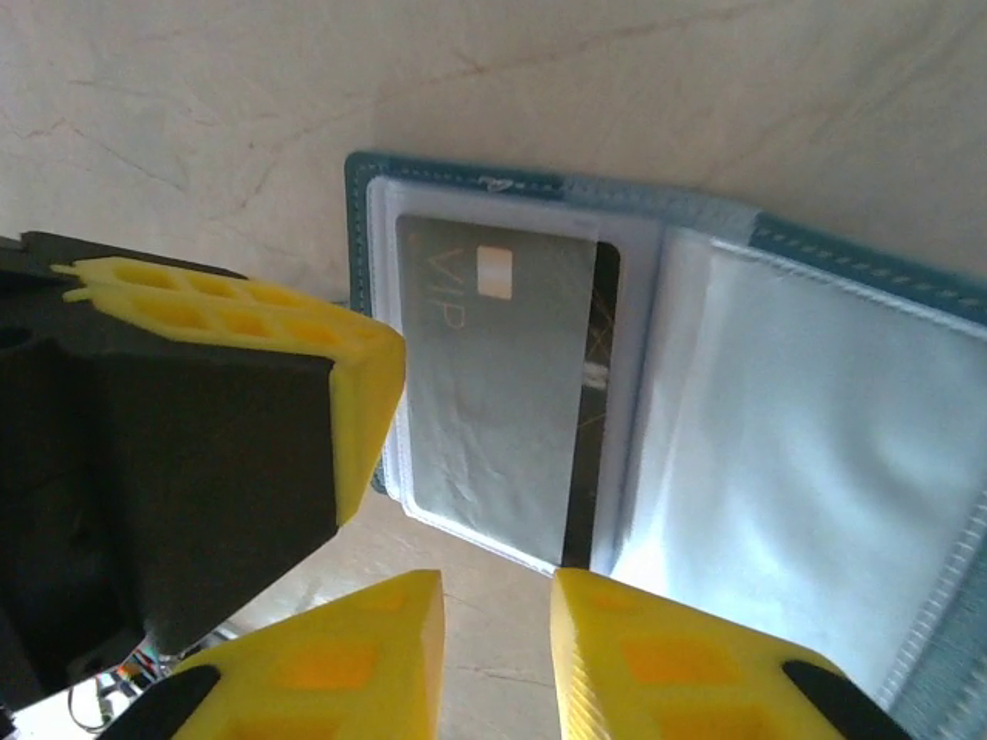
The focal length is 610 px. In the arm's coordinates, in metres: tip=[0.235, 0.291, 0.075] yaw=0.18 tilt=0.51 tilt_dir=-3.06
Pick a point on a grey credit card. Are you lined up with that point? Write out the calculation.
Grey credit card: at (495, 299)
Where the gripper would land: (610, 445)
Gap right in the picture ~ -0.028 m
Gap up in the picture ~ 0.031 m
Picture right, in the arm's axes = (cos(yaw), sin(yaw)) = (cos(0.18), sin(0.18)) = (0.984, 0.179)
Picture up, in the arm's axes = (-sin(yaw), cos(yaw)) = (-0.179, 0.984)
Move = gap right * picture right + gap up * picture up = -0.028 * (0.984, 0.179) + 0.031 * (-0.179, 0.984) = (-0.033, 0.025) m
Goal = tip + move = (0.235, 0.291) + (-0.033, 0.025) = (0.202, 0.316) m
Distance to move = sqrt((-0.033)**2 + 0.025**2) = 0.041 m
Lined up (within 0.02 m)? 0.041 >= 0.02, so no
